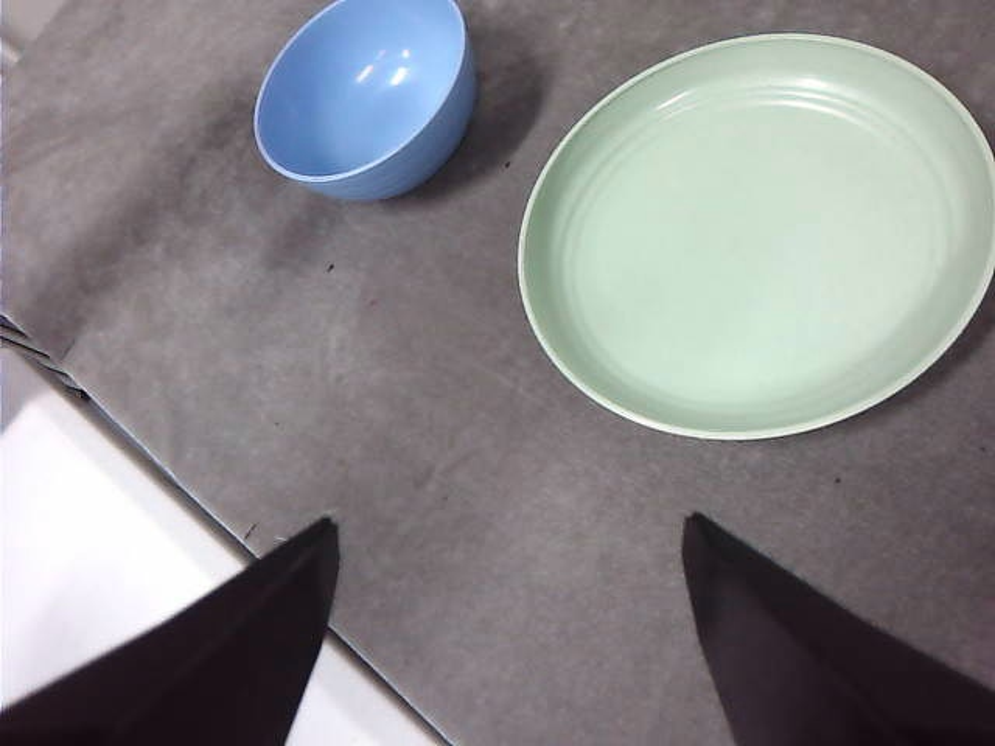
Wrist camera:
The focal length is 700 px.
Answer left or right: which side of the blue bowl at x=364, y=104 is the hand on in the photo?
right
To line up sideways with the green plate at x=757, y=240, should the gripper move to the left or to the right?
right
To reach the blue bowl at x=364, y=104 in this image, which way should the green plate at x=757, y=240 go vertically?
up
